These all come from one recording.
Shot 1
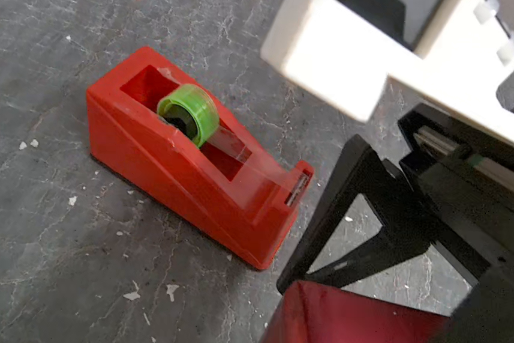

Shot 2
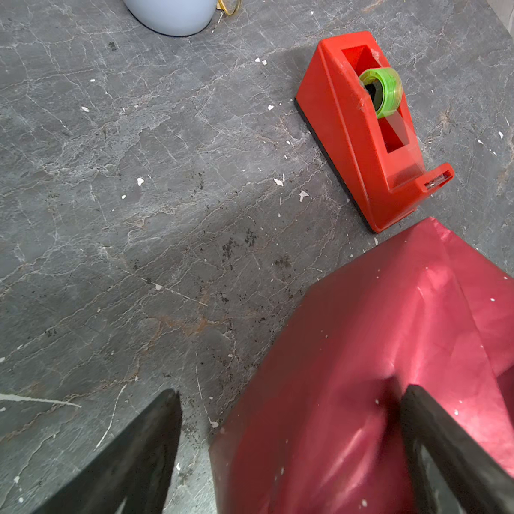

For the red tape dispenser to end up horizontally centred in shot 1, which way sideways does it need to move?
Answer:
Right
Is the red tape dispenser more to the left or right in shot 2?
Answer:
Right
